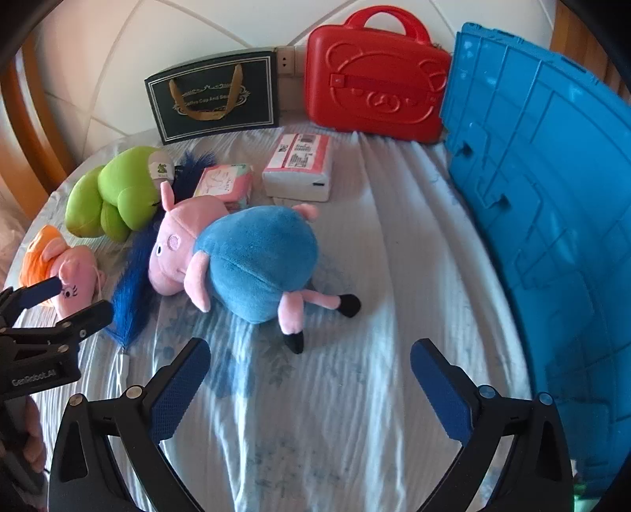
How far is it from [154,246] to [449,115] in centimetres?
45.6

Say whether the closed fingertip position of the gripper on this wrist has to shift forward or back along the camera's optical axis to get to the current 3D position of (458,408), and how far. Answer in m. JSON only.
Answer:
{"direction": "back", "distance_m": 0.068}

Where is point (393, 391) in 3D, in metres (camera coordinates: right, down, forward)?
(0.082, 0.122, 0.211)

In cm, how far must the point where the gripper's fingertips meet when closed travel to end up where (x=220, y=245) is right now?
12.0

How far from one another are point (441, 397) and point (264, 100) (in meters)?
0.523

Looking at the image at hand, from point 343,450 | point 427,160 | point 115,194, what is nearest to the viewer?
point 343,450

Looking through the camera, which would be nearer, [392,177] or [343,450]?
[343,450]

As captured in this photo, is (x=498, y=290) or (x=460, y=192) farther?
(x=460, y=192)

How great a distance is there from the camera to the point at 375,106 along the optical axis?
1.195ft

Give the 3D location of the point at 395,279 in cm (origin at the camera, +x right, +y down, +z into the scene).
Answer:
(9.9, 1.2, 27.2)

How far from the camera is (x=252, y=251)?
0.200m

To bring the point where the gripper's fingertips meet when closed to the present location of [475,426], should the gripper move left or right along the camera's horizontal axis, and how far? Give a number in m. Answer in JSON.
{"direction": "right", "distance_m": 0.049}

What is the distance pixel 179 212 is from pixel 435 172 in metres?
0.410

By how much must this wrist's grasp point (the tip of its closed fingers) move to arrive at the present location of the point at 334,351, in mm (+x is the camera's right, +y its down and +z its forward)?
(23, 46, 106)

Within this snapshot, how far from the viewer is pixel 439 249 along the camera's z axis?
0.291 meters

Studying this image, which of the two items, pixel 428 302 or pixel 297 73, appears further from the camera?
pixel 297 73

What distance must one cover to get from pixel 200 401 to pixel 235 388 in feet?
0.139

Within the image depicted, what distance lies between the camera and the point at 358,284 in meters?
0.271

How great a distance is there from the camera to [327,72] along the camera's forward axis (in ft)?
1.053

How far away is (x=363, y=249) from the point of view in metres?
0.294

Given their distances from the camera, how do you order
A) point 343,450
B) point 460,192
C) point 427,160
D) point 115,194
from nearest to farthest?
point 343,450 → point 115,194 → point 460,192 → point 427,160

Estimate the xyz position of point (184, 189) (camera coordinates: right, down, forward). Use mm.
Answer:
(-196, -123, 328)

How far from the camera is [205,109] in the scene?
391 millimetres

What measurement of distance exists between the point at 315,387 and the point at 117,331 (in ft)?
0.786

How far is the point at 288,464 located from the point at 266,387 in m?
0.083

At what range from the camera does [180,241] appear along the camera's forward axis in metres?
0.224

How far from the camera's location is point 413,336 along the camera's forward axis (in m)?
0.238
